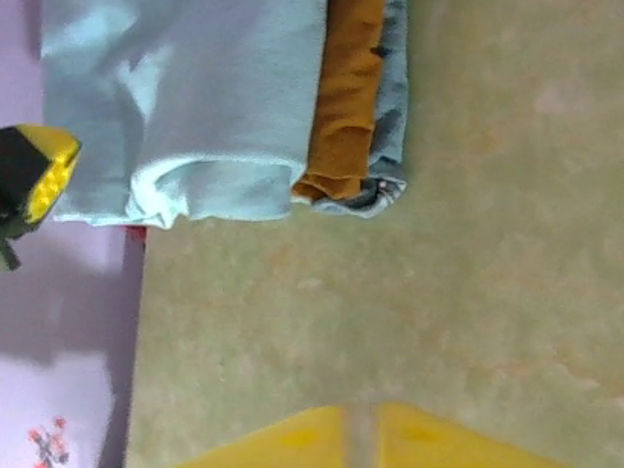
Question: nearest to the jaws — the trousers at pixel (200, 2) or the bluish garment at pixel (386, 147)? Reply in plain English.
Answer: closer: the bluish garment

Question: In the direction the fingers point, how far is the mustard-brown garment at pixel (356, 63) ahead of the jaws? Roughly is fine. Reply in plain English.
Answer: Approx. 10 inches.

